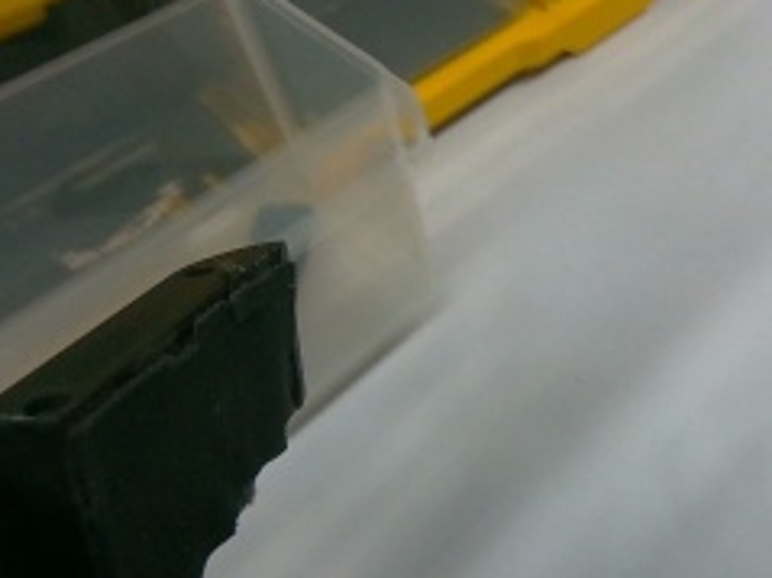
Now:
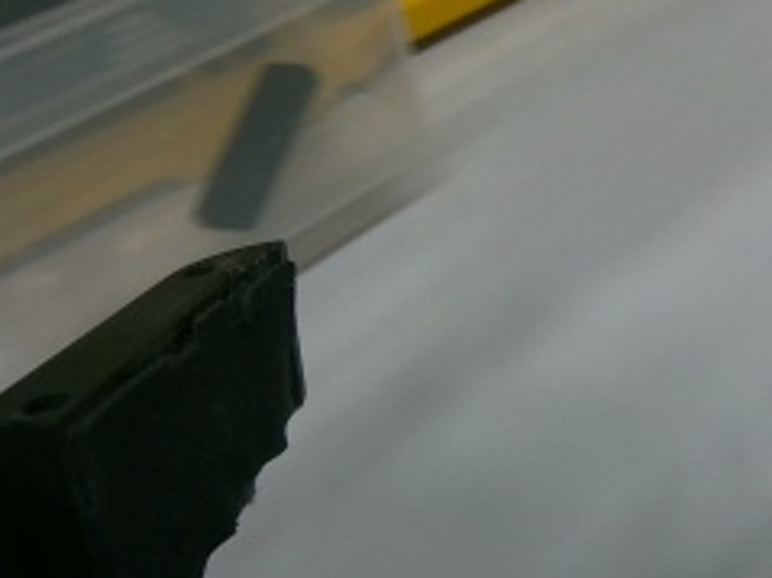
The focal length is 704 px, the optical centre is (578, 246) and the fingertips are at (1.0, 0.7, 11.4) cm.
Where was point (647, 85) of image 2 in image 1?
[636, 182]
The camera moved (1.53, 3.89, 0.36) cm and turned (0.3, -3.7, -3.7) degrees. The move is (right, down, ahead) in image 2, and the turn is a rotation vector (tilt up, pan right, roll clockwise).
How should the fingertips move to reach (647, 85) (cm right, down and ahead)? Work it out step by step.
In image 1: (636, 182)
Lens distortion: small
With the camera's turn undone = (636, 182) rotated by (-0.3, 3.7, 3.7) degrees = (686, 191)
Shift in y = 191 - 85 = 106 px
Pixels from centre = 191 - 246 = -55 px
Depth = (focal length * move down - pixels from centre * move ahead) / shift = (704 * 3.89 - (-55) * 0.36) / 106 = (2738.56 - (-19.8)) / 106 = 2758.36 / 106 = 26.0 cm
Right of the camera = (x - centre x) * depth / focal length = (647 - 578) * 26.0 / 704 = 2.5 cm
Down from the camera = (y - centre y) * depth / focal length = (85 - 246) * 26.0 / 704 = -5.9 cm
From the fingertips = (right, down, depth) - fingertips = (2.5, -5.9, 26.0) - (1.0, 0.7, 11.4) = (1.5, -6.6, 14.6) cm
Between the fingers? no
